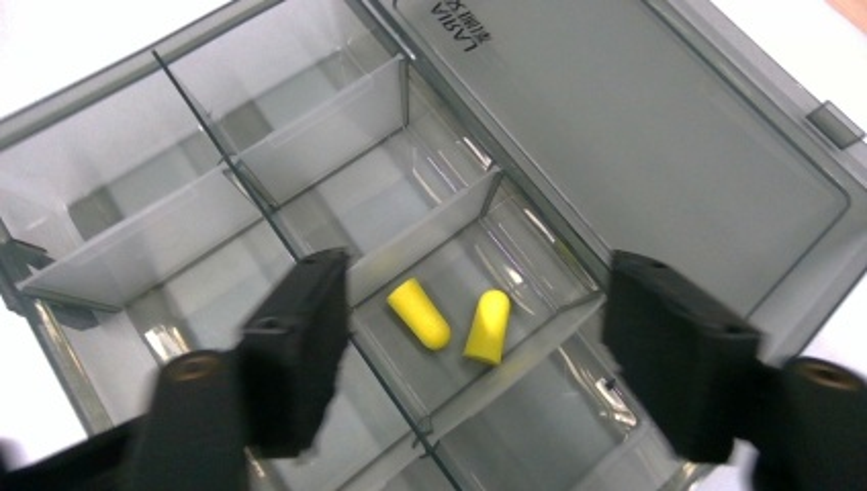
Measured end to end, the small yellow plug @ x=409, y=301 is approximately 24 mm.
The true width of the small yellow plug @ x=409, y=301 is 11 mm.
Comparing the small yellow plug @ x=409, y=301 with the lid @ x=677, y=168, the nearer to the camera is the small yellow plug.
